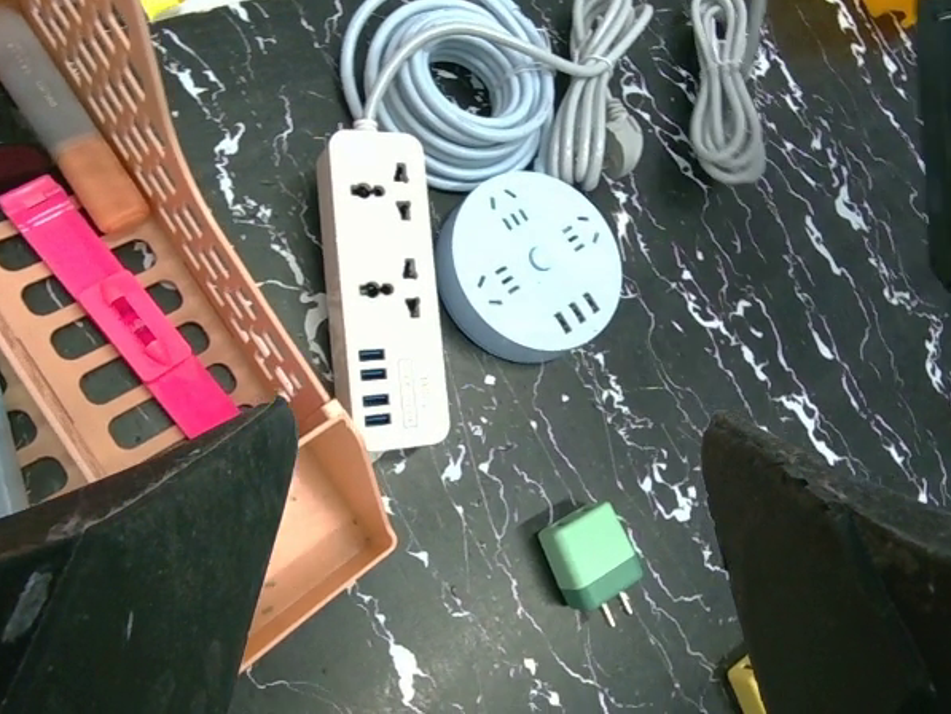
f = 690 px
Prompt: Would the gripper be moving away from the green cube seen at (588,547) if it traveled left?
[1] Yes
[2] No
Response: 1

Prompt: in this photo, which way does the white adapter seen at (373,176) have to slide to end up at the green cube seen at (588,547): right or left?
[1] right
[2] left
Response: 1

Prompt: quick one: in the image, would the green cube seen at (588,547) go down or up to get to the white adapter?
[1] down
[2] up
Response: 2

